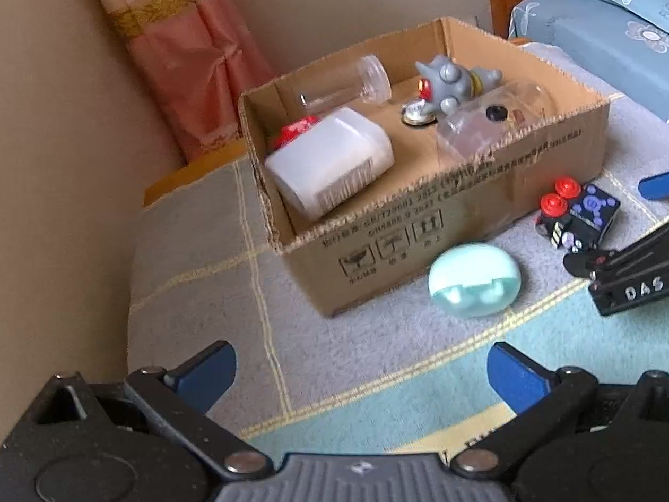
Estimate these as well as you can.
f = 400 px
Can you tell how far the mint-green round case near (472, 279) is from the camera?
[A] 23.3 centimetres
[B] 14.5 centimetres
[A] 23.3 centimetres
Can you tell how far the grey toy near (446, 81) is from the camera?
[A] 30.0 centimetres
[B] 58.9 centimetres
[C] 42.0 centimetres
[A] 30.0 centimetres
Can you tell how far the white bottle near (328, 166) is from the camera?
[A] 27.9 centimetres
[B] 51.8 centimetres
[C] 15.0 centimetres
[A] 27.9 centimetres
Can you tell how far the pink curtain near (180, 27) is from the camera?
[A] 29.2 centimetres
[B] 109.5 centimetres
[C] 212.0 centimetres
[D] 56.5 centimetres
[D] 56.5 centimetres
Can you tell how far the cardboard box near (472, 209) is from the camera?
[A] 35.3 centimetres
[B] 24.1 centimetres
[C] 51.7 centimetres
[B] 24.1 centimetres
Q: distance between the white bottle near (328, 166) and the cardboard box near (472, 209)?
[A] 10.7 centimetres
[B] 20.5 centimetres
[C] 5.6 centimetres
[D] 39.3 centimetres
[A] 10.7 centimetres
